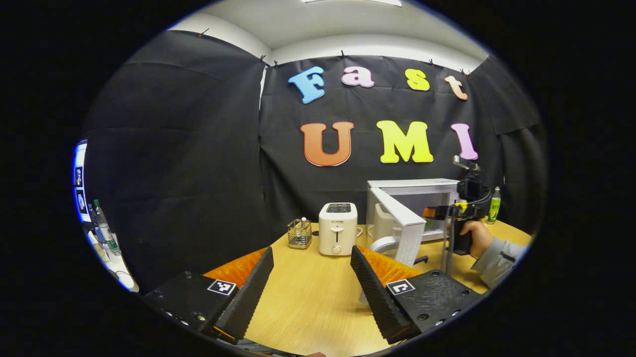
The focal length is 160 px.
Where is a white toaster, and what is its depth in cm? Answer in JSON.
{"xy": [339, 212], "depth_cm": 47.0}
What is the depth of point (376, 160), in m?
0.830
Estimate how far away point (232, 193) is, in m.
0.741
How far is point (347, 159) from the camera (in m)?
0.861
